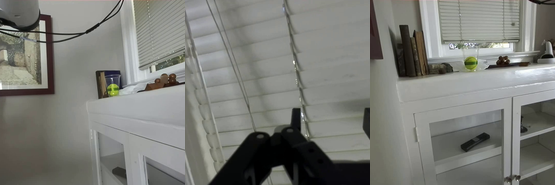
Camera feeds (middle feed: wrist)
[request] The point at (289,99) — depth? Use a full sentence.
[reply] The point at (289,99) appears at a camera distance of 209 millimetres.
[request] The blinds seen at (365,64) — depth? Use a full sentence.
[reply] The blinds seen at (365,64) appears at a camera distance of 180 millimetres.
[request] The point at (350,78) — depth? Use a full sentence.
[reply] The point at (350,78) appears at a camera distance of 186 millimetres.
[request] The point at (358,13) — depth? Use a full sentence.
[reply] The point at (358,13) appears at a camera distance of 173 millimetres.
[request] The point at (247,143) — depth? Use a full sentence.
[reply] The point at (247,143) appears at a camera distance of 111 millimetres.
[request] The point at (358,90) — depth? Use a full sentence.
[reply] The point at (358,90) appears at a camera distance of 186 millimetres.
